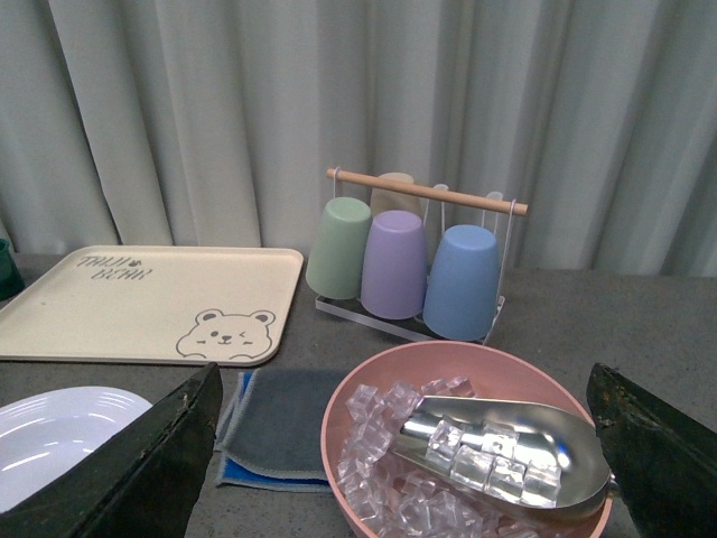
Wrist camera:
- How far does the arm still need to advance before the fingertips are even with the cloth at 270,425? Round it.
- Roughly 22 centimeters
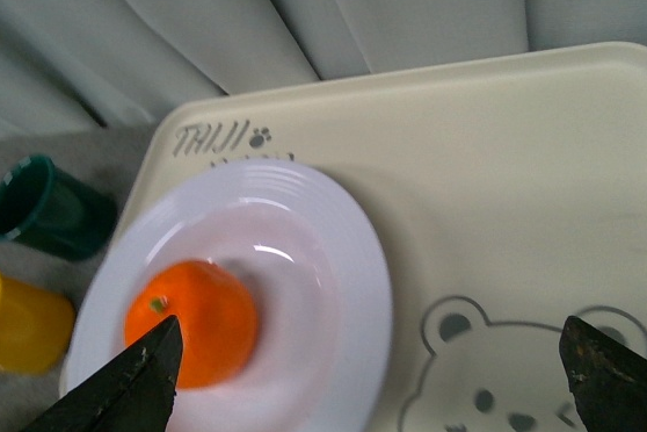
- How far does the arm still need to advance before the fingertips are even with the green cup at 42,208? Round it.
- Roughly 24 centimeters
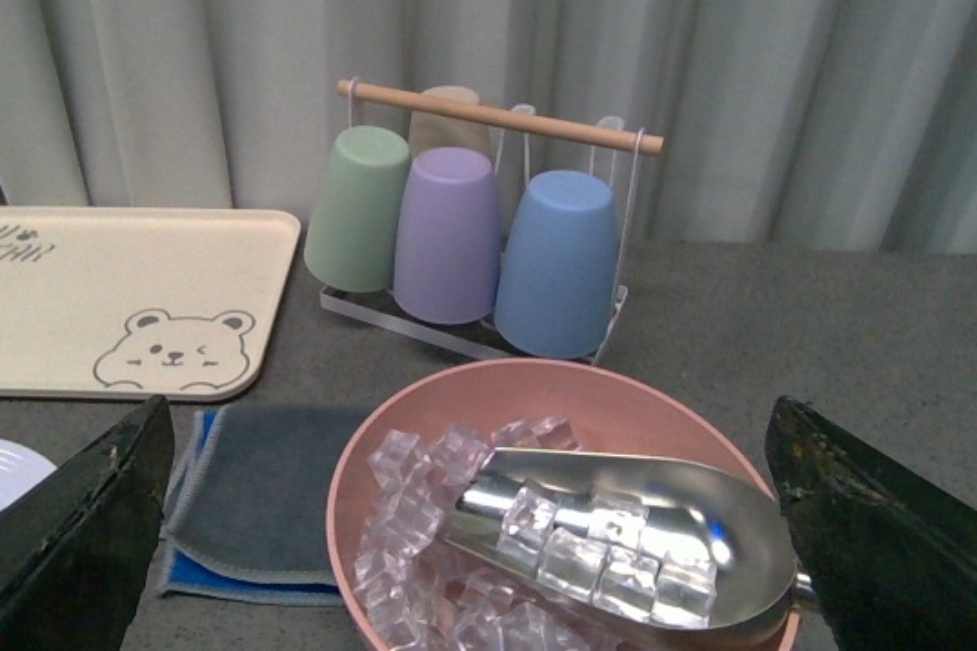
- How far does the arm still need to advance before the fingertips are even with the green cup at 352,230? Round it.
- Roughly 38 centimeters
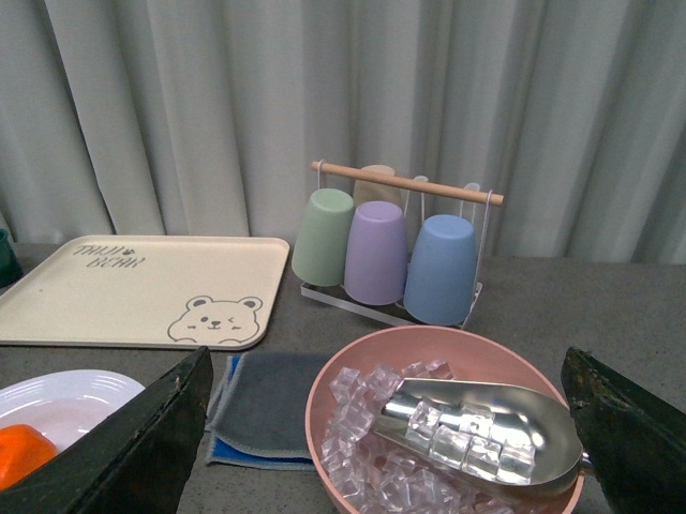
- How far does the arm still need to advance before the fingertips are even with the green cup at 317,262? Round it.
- Roughly 38 centimeters
